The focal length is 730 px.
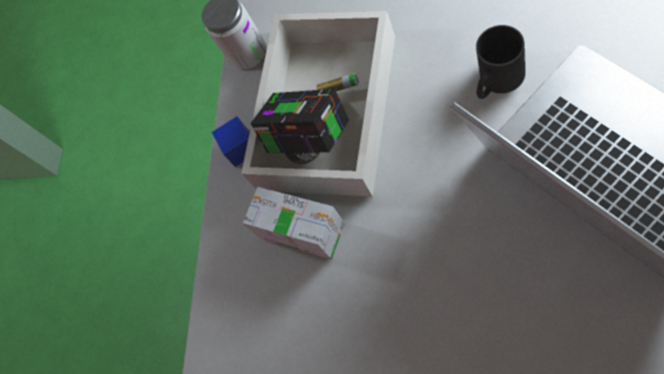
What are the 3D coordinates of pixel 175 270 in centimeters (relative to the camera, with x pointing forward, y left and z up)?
(219.3, 47.3, -25.3)

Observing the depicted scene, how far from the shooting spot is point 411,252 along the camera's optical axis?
1.12 metres

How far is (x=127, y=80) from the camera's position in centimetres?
251.8

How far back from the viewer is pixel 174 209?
227.5cm

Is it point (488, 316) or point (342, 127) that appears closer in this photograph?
point (488, 316)

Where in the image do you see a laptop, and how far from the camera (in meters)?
[622,159], 1.077 meters

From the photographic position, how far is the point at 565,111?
1129 millimetres

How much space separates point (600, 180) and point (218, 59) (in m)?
1.63

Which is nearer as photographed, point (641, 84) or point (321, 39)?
point (641, 84)

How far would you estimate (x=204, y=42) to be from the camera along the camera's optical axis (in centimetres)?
249.2

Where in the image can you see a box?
(294, 222)

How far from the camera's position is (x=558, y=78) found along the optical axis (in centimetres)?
115.3

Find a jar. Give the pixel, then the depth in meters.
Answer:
(234, 31), 1.227 meters

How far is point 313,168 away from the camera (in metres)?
1.22

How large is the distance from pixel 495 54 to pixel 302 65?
1.102 feet

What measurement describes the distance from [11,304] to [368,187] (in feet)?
5.32

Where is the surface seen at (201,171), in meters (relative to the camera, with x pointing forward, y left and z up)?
(2.300, 0.411, 0.048)

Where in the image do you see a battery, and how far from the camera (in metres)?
(340, 82), 1.212 metres

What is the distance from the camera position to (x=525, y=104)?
3.775ft

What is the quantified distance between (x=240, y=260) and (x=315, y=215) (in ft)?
0.56
